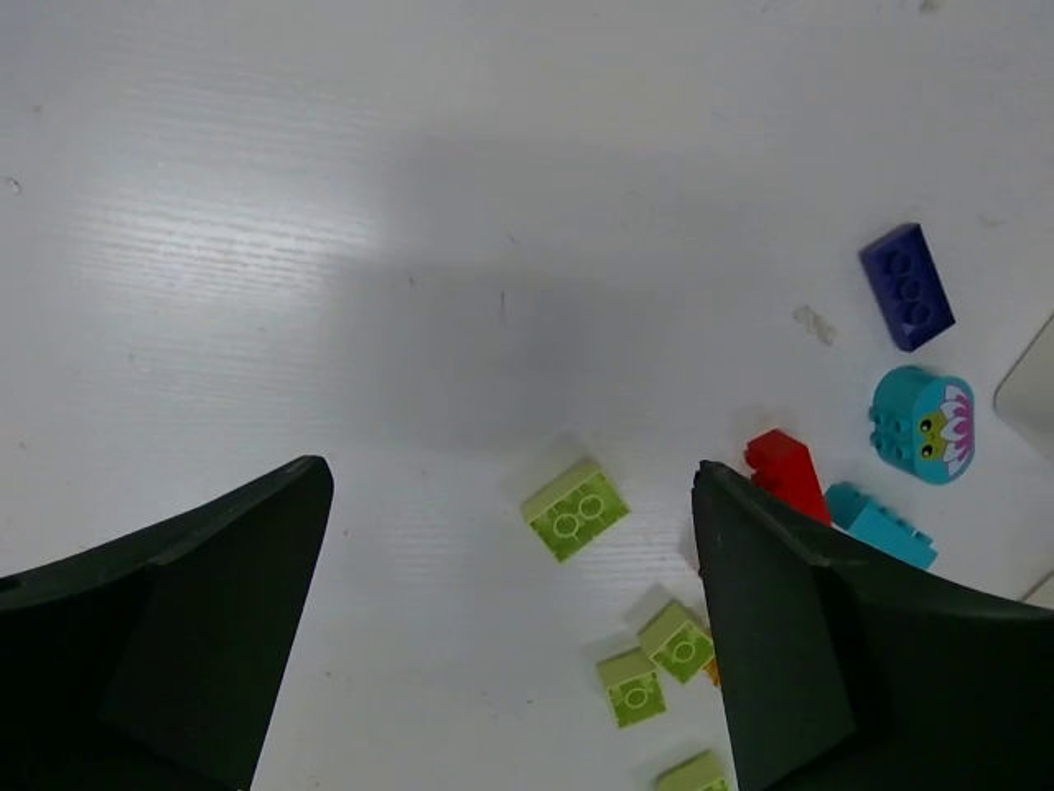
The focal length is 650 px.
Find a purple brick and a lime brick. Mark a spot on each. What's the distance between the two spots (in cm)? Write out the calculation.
Purple brick: pixel (906, 285), depth ≈ 35.1 cm
Lime brick: pixel (575, 511), depth ≈ 33.3 cm
Offset across the image ≈ 21.9 cm
Depth offset = 35.1 - 33.3 = 1.8 cm
Total distance = √(offset across the image² + depth offset²) = √(21.9² + 1.8²) = 22.0 cm
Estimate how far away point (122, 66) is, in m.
0.267
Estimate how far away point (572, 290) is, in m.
0.325
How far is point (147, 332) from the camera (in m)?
0.293
